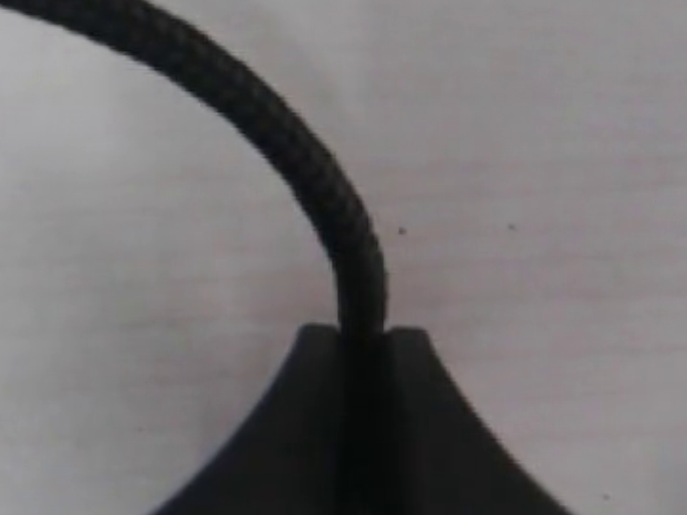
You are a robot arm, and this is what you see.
What depth would a depth sensor at the camera report for the surface at (478,121)?
A: 10 inches B: 5 inches C: 3 inches D: 21 inches
-> B: 5 inches
What depth would a depth sensor at the camera report for the surface at (495,325)?
A: 6 inches B: 3 inches
-> A: 6 inches
What depth would a depth sensor at the camera report for the surface at (493,134)?
A: 5 inches B: 10 inches
-> A: 5 inches
What depth would a depth sensor at the camera report for the surface at (228,388)?
A: 5 inches B: 10 inches C: 3 inches
-> A: 5 inches
What depth would a depth sensor at the camera report for the surface at (216,8)?
A: 3 inches B: 5 inches
-> B: 5 inches
What depth would a depth sensor at the camera report for the surface at (208,502)? Round it.
-> 3 inches
